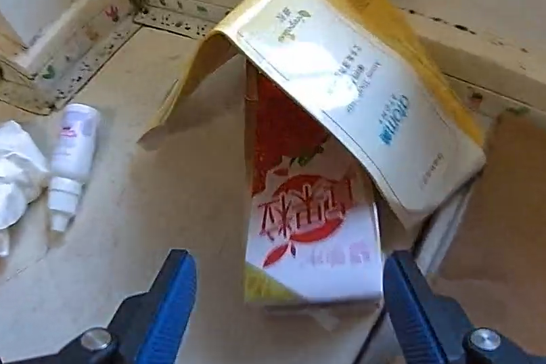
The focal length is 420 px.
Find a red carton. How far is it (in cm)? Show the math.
Location: (312, 220)
Edges: (250, 192), (373, 194)
Size in the image = sqrt((373 - 250)**2 + (194 - 192)**2) = 123 px
True size ~ 4.8 cm
Distance from the camera = focal length * true size / size in the image = 420 * 4.8 / 123 = 16.4 cm
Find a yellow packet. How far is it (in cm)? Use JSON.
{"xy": [356, 84], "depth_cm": 15.0}
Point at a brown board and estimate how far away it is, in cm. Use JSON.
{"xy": [525, 294], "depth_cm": 15.3}
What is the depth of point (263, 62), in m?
0.133
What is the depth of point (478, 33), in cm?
18.6
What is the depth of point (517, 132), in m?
0.191
